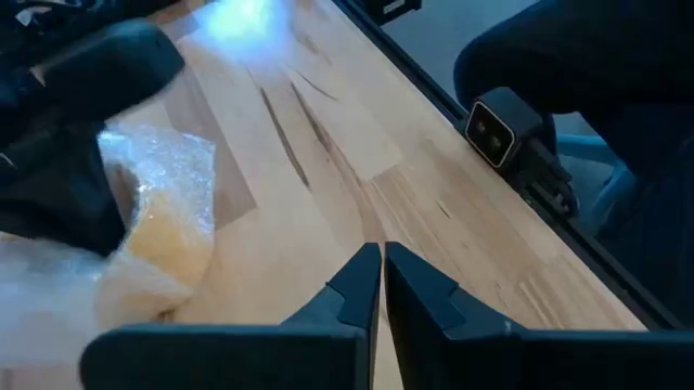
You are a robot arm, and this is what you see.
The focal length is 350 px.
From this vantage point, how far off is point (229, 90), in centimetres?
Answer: Roughly 38 cm from the viewpoint.
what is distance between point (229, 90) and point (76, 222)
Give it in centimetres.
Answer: approx 23 cm
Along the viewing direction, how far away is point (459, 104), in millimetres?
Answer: 320 mm from the camera.
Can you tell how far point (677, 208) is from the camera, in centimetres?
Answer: The depth is 41 cm.
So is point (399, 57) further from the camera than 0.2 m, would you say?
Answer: Yep.
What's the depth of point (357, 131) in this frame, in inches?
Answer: Somewhere near 13 in.
